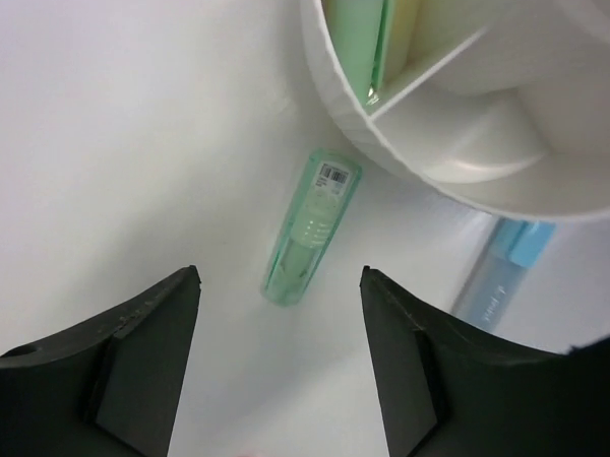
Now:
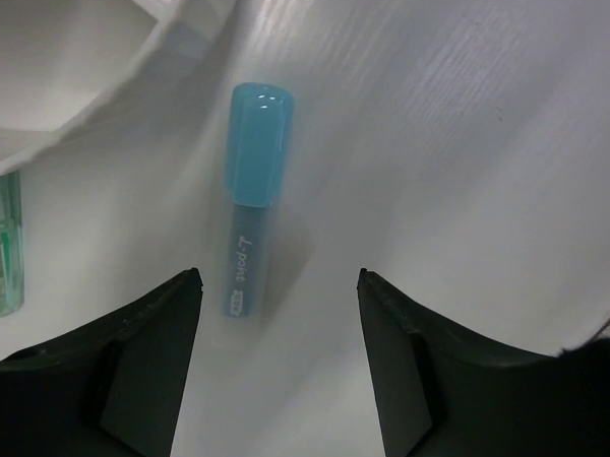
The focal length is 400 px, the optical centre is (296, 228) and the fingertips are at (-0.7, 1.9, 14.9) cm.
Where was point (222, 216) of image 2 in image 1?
[485, 265]
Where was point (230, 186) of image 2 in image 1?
[510, 248]
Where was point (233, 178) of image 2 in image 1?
[514, 245]
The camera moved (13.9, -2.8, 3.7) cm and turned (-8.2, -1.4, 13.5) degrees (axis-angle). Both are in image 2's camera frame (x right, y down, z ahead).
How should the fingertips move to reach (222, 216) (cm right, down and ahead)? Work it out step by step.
In image 1: (485, 265)
Lens distortion: small
Without the rotation = (485, 265) rotated by (8.2, 1.4, -13.5) degrees = (495, 161)
Disparity in x = 495 − 222 = 273 px
Pixels from centre = 495 − 296 = 199 px
Depth = (focal length × move right − pixels from centre × move ahead) / disparity = (400 × 13.9 − 199 × 3.7) / 273 = (5560 − 736.3) / 273 = 4823.7 / 273 = 17.7 cm
Right of the camera = (x − centre x) × depth / focal length = (222 − 296) × 17.7 / 400 = -3.3 cm
Down from the camera = (y − centre y) × depth / focal length = (216 − 228) × 17.7 / 400 = -0.5 cm
Offset = (right, down, depth) − fingertips = (-3.3, -0.5, 17.7) − (-0.7, 1.9, 14.9) = (-2.6, -2.4, 2.8) cm
If I closed now, would that point be between the fingertips? no
